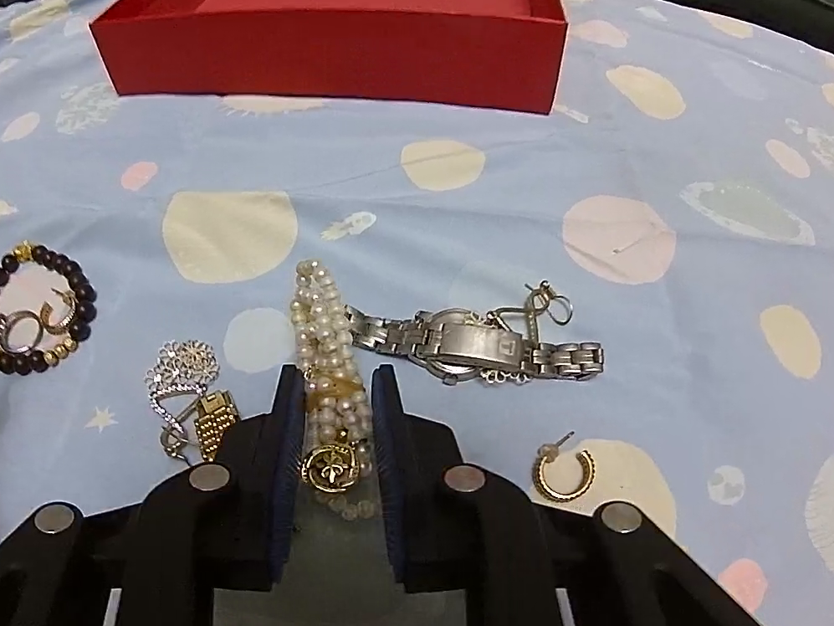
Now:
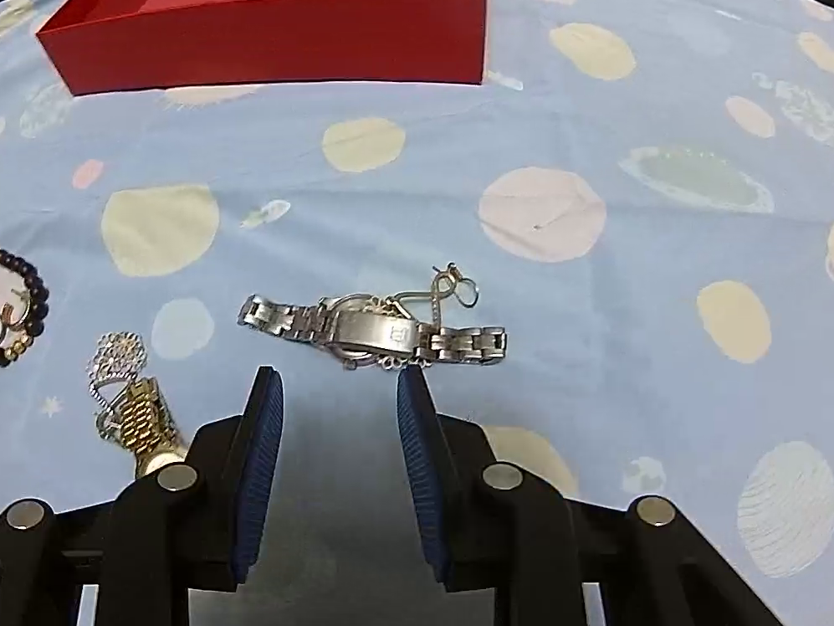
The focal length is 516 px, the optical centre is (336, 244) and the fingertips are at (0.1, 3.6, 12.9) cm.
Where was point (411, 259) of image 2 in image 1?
[502, 276]
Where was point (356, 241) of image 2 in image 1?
[445, 257]
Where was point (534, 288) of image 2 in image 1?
[619, 307]
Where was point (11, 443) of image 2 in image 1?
[52, 458]
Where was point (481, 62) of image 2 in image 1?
[551, 94]
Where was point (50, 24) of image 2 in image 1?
[103, 16]
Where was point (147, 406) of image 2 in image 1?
[224, 421]
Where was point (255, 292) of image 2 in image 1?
[345, 304]
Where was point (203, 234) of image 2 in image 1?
[280, 243]
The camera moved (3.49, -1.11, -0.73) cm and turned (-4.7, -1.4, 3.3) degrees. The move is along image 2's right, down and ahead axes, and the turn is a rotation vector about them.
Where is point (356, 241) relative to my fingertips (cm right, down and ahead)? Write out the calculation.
Same point in image 1: (445, 257)
Lens distortion: small
With the camera's turn undone = (445, 257) rotated by (4.7, 1.4, -3.3) degrees = (458, 208)
Disparity in x = 458 - 356 = 102 px
Pixels from centre = 458 - 336 = 122 px
Depth = (focal length * move right - pixels from centre * move ahead) / disparity = (516 * 3.49 - 122 * (-0.73)) / 102 = (1800.84 - (-89.06)) / 102 = 1889.9 / 102 = 18.5 cm
Right of the camera = (x - centre x) * depth / focal length = (356 - 336) * 18.5 / 516 = 0.7 cm
Down from the camera = (y - centre y) * depth / focal length = (241 - 244) * 18.5 / 516 = -0.1 cm
Offset = (right, down, depth) - fingertips = (0.7, -0.1, 18.5) - (0.1, 3.6, 12.9) = (0.6, -3.7, 5.6) cm
Would the fingertips close on that exact spot? no
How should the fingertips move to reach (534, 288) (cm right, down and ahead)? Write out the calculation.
Same point in image 1: (619, 307)
Lens distortion: too large to triangulate
Estimated depth ≈ 15.9 cm
Right of the camera ≈ 6.4 cm
Down from the camera ≈ 1.4 cm
Offset = (right, down, depth) - fingertips = (6.4, 1.4, 15.9) - (0.1, 3.6, 12.9) = (6.3, -2.2, 3.0) cm
Would the fingertips close on that exact spot? no
